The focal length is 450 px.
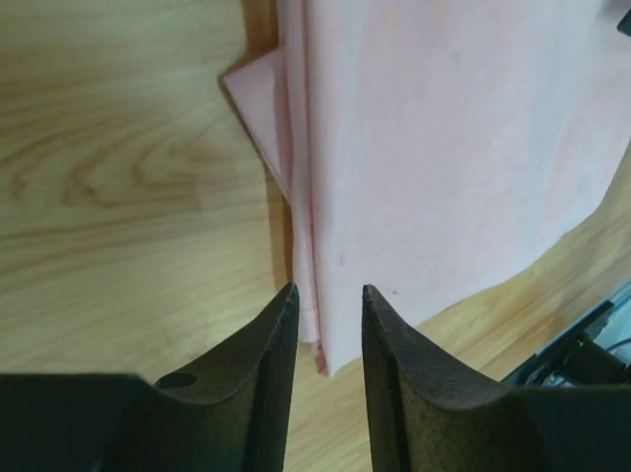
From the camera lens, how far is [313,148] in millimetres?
150

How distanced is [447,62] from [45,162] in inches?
5.26

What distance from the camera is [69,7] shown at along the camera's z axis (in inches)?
4.38

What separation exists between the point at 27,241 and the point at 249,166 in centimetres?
7.3

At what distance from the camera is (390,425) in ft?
0.262

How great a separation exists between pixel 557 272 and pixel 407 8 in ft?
1.210

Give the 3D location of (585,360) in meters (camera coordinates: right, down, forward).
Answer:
(0.337, 0.156, 0.546)

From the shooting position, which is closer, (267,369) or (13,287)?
(267,369)

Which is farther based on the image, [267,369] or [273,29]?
[273,29]

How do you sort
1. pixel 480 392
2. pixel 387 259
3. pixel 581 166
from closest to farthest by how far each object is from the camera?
pixel 480 392
pixel 387 259
pixel 581 166

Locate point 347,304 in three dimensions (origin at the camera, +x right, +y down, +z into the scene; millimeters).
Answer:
(15, 31, 205)

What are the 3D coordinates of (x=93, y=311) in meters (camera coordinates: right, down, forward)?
(-0.077, 0.026, 0.157)

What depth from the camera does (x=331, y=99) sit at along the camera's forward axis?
5.53 inches

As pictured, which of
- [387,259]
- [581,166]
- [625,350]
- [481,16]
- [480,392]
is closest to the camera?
[480,392]

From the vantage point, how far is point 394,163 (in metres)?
0.175

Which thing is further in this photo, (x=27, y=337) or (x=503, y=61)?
(x=503, y=61)

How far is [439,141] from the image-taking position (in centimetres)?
18.2

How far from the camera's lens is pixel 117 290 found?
0.159 metres

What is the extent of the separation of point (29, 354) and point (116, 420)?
0.148m

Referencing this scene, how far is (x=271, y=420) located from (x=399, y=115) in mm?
117

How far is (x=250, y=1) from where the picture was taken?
135 millimetres

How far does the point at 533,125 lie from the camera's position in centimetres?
20.9

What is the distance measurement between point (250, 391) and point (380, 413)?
36mm
